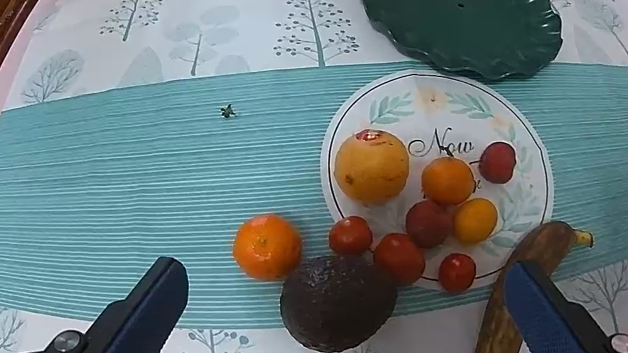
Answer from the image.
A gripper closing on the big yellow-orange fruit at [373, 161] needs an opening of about 5.1 centimeters.
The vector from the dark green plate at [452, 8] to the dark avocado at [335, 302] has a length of 34.8 centimeters.
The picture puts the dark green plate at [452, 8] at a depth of 40.1 centimeters.
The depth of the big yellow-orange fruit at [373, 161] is 25.1 centimeters.
